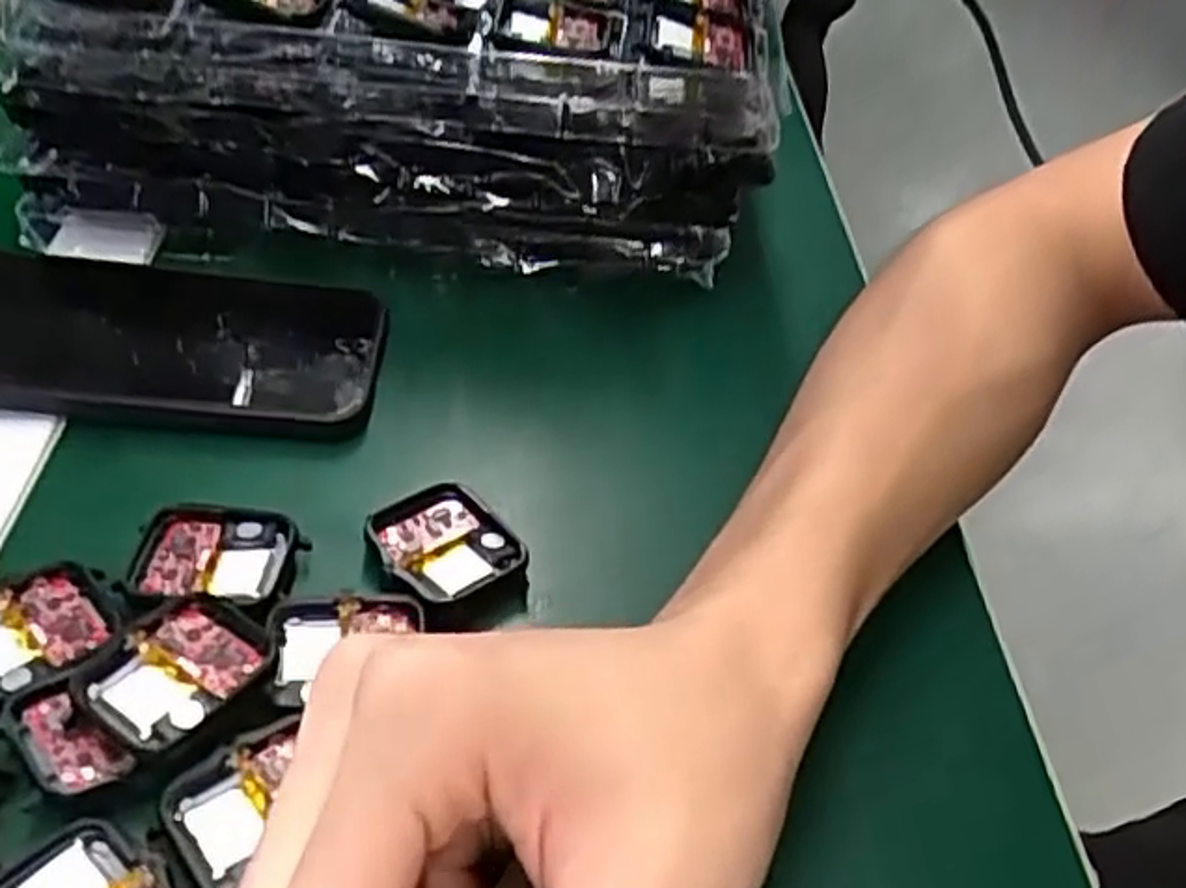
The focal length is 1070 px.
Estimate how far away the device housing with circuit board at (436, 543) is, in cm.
32.1
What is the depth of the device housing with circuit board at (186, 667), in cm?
27.0
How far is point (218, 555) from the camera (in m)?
0.303
